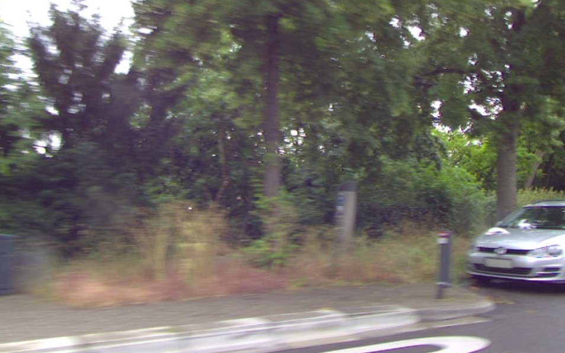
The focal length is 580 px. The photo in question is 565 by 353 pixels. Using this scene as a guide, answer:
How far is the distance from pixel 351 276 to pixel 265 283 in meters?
1.70

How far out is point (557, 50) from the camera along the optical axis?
1350cm

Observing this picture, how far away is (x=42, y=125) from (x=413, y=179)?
12886 millimetres

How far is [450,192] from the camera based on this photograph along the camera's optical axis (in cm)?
1950

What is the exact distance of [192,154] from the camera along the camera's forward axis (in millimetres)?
18396

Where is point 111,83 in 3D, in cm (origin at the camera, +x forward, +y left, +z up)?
(1218, 368, 193)

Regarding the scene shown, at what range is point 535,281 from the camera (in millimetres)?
10617

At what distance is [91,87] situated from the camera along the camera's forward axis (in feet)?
38.8

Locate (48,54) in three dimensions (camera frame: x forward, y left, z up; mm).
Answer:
(10843, 4528, 2280)

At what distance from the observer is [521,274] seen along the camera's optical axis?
1006cm

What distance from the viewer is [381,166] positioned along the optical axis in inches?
780

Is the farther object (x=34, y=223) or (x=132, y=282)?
(x=34, y=223)

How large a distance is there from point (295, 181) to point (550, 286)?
811 centimetres

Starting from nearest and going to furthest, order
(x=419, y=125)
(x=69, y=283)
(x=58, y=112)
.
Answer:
1. (x=69, y=283)
2. (x=58, y=112)
3. (x=419, y=125)

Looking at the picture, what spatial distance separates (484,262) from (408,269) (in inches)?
47.3

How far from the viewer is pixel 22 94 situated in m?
10.1

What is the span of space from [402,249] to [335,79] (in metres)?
3.41

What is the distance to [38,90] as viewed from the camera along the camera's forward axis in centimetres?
1049

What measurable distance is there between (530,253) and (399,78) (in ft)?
11.8

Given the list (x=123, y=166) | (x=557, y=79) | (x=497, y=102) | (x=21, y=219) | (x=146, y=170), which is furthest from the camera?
(x=497, y=102)

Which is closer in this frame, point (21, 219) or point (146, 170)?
point (21, 219)

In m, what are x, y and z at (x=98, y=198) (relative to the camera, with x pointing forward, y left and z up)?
(11.25, 3.68, -0.43)
